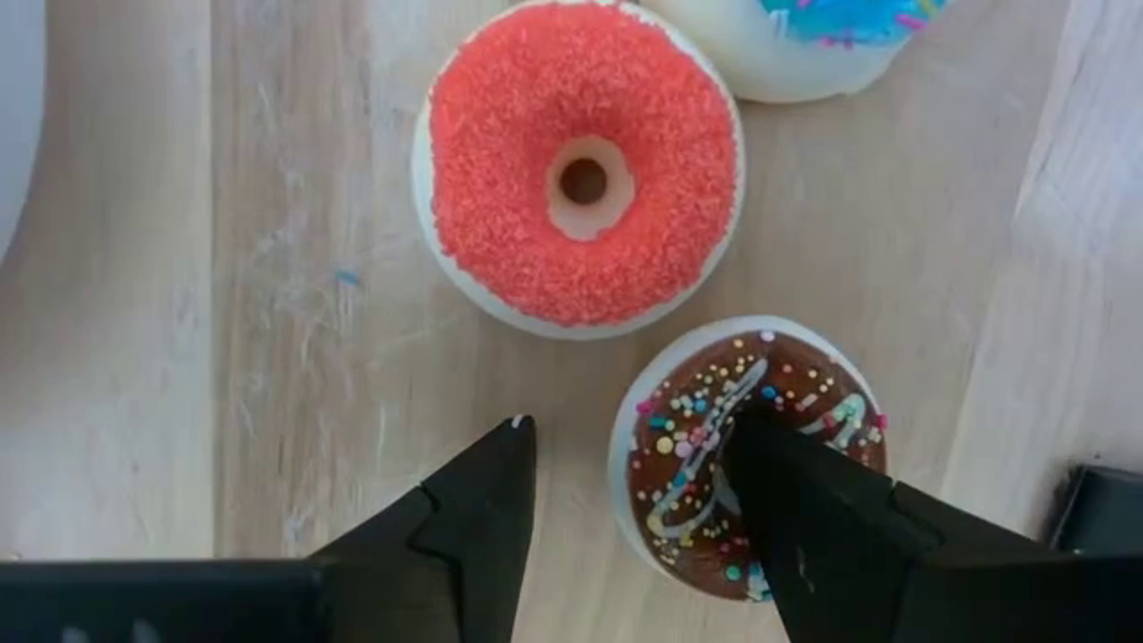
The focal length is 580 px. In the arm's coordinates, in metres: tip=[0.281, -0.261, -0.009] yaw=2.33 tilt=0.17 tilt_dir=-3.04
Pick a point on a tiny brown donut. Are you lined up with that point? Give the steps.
Tiny brown donut: pixel (686, 461)
Where the gripper would land: (629, 428)
Offset right in the image: about 0.006 m
Offset up in the image: about 0.003 m
Image right, in the arm's axes = (cos(yaw), sin(yaw)) = (cos(2.33), sin(2.33)) = (-0.688, 0.725)
Image up, in the arm's axes = (-sin(yaw), cos(yaw)) = (-0.725, -0.688)
Move = offset right * image right + offset up * image up = 0.006 * (-0.688, 0.725) + 0.003 * (-0.725, -0.688) = (-0.006, 0.002) m
Goal = tip + move = (0.281, -0.261) + (-0.006, 0.002) = (0.275, -0.259) m
Distance to move = sqrt((-0.006)^2 + 0.002^2) = 0.006 m
Lined up (within 0.02 m)? 0.006 < 0.02, so yes
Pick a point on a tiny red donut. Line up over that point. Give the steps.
Tiny red donut: pixel (581, 165)
Where the gripper would land: (629, 428)
Offset right in the image: about -0.010 m
Offset up in the image: about 0.047 m
Image right, in the arm's axes = (cos(yaw), sin(yaw)) = (cos(2.33), sin(2.33)) = (-0.688, 0.725)
Image up, in the arm's axes = (-sin(yaw), cos(yaw)) = (-0.725, -0.688)
Move = offset right * image right + offset up * image up = -0.010 * (-0.688, 0.725) + 0.047 * (-0.725, -0.688) = (-0.027, -0.040) m
Goal = tip + move = (0.281, -0.261) + (-0.027, -0.040) = (0.254, -0.301) m
Distance to move = sqrt((-0.027)^2 + (-0.040)^2) = 0.048 m
Lined up to begin with (within 0.02 m)? 0.048 >= 0.02, so no
